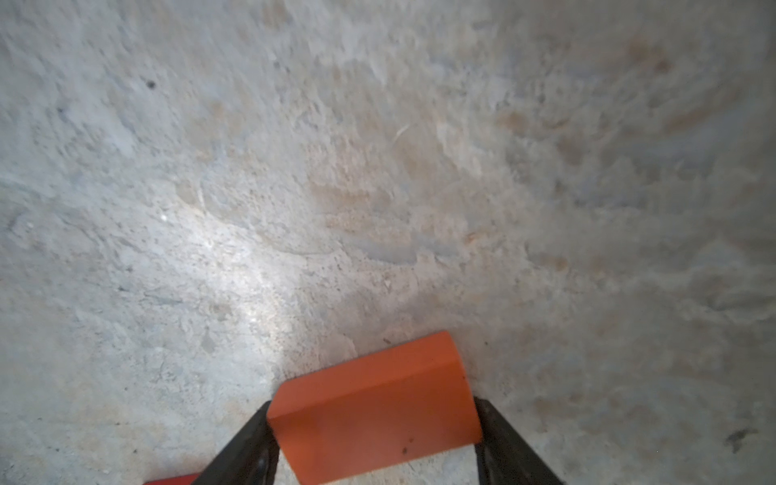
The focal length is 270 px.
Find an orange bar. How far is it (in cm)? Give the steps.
Position in the image: (384, 410)
Edges: (278, 442), (467, 384)
Span in the image = √((467 − 278)² + (442 − 384)²) = 198 px
True span ≈ 6.0 cm
Depth = focal length × true span / span in the image = 270 × 6.0 / 198 = 8.2 cm
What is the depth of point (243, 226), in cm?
8.1
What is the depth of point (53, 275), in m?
0.086
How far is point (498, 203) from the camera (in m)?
0.078
